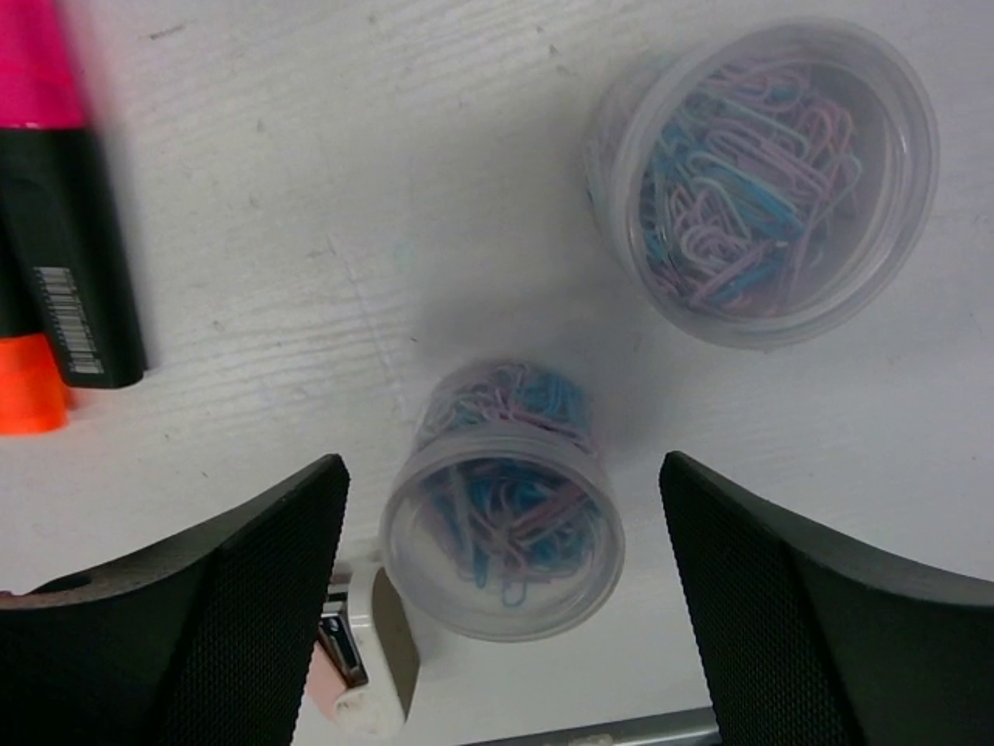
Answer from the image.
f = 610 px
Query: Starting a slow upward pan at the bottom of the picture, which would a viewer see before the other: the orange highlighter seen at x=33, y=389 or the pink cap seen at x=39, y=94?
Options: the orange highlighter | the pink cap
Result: the orange highlighter
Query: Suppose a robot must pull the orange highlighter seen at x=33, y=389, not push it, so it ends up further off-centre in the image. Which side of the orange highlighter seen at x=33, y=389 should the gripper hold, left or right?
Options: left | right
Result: left
